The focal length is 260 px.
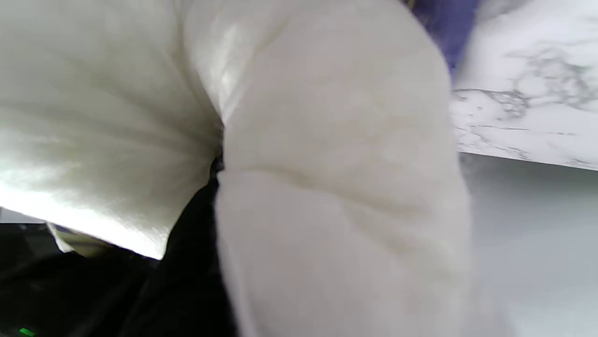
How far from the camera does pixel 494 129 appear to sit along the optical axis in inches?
11.20

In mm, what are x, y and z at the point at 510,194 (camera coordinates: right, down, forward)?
(331, 24, 386)

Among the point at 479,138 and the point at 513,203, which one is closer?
the point at 479,138

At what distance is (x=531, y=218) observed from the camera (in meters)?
0.365

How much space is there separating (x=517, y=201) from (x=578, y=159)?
0.316ft

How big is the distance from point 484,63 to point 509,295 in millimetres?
351

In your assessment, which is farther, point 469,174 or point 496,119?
point 469,174

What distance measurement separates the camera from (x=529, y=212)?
36.8 centimetres

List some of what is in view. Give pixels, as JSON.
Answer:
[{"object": "pillow", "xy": [327, 155]}]

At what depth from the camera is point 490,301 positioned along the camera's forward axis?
36.6cm

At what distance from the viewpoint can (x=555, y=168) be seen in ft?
1.188

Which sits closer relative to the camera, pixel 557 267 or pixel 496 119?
pixel 496 119

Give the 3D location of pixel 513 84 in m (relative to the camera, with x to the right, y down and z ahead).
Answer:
(0.165, -0.070, 0.189)

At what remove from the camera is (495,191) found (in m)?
0.397

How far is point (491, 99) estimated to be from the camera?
22.0 centimetres

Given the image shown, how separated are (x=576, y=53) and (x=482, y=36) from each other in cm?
5.1

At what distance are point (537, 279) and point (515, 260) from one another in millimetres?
31

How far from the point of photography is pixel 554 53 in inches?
5.71
